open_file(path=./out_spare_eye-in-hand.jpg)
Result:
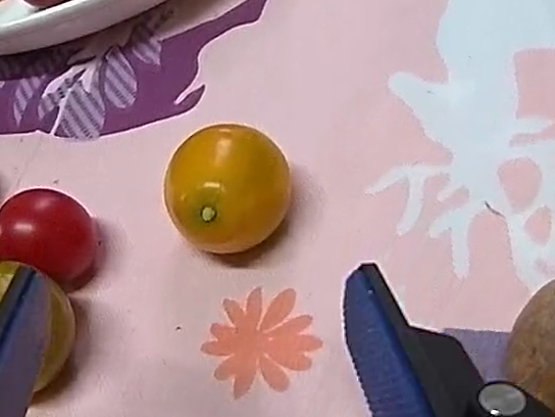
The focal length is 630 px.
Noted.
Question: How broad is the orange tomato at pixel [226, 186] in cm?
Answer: about 3.7 cm

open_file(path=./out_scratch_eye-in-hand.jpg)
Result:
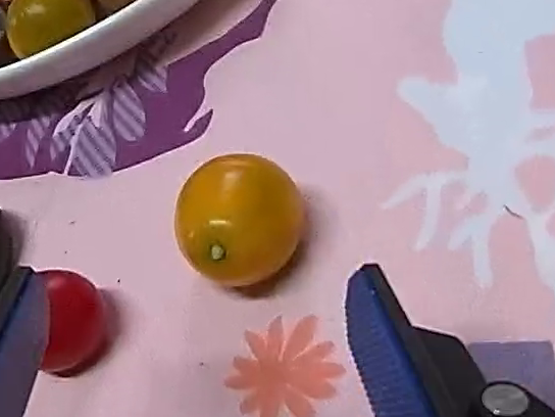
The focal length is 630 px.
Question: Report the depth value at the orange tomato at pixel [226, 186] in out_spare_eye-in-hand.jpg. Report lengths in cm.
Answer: about 17.1 cm

